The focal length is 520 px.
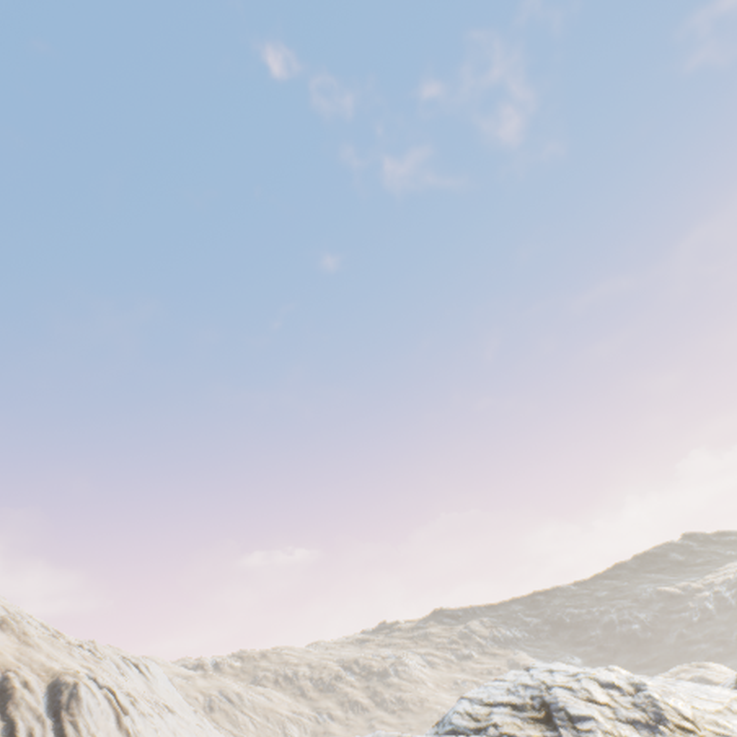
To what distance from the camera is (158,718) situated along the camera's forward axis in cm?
3918

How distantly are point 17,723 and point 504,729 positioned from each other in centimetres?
2944

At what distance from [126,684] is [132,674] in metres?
25.8

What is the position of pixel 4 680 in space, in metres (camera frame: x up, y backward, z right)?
(-21.37, -34.15, -24.84)

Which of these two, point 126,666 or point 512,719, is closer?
point 512,719

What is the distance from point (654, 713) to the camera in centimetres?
1993

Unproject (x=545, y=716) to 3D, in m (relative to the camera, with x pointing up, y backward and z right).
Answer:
(-14.47, -21.06, 7.28)

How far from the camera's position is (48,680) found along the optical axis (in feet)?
118

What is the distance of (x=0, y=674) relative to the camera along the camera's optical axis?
3507cm

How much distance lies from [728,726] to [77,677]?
39.7 m

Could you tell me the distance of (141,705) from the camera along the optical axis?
39.1 m

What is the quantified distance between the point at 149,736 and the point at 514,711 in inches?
1065

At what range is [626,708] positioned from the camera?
20.8m

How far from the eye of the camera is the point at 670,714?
786 inches

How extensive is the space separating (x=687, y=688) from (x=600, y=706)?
31.7 ft

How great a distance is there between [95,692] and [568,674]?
104 ft

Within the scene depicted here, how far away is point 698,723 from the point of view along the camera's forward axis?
20.0 metres

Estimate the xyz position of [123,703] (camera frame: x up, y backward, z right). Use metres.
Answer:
(-24.36, -36.36, -17.79)

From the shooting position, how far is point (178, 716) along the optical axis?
1823 inches
